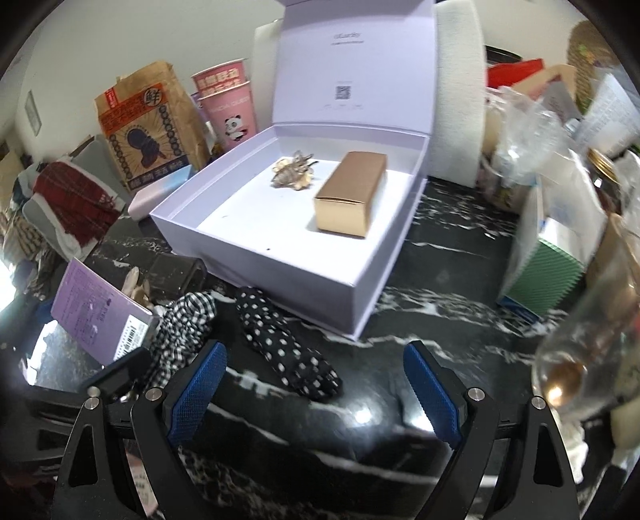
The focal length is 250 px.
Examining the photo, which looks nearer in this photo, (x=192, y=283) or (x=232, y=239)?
(x=192, y=283)

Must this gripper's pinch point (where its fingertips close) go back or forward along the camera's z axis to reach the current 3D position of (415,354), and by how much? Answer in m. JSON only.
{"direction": "back", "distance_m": 0.030}

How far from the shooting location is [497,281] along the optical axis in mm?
165

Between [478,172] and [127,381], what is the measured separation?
0.35 metres

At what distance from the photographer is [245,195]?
292 mm

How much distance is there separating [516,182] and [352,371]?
0.21 meters

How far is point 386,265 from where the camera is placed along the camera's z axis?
0.18 m

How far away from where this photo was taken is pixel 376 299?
17.5 centimetres

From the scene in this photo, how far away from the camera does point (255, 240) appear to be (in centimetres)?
23.4

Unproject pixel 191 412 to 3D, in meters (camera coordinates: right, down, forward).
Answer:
(-0.045, 0.051, 0.071)

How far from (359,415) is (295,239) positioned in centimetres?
15.7

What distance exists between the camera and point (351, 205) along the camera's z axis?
187mm

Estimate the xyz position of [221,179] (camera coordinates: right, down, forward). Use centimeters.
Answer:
(-11.5, -11.6, 27.4)

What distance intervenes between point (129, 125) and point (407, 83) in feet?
1.38

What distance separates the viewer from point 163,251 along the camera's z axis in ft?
0.84

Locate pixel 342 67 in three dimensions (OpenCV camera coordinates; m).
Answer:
(0.034, -0.256, 0.227)

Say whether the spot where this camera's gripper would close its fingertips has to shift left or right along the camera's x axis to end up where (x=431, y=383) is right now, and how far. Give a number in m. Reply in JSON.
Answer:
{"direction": "right", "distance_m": 0.044}

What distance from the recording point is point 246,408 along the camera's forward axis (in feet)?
0.45

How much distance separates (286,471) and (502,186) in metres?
0.30

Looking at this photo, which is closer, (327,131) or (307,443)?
(307,443)

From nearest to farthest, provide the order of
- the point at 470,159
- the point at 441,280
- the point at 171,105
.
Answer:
the point at 441,280 → the point at 470,159 → the point at 171,105

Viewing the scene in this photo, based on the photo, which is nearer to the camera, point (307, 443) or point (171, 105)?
point (307, 443)

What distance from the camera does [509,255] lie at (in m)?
0.18

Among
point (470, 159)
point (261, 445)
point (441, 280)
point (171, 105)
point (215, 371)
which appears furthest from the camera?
point (171, 105)

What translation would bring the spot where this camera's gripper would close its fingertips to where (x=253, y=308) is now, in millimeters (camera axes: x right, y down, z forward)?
(-42, -13, 30)

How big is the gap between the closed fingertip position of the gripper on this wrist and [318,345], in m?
0.03
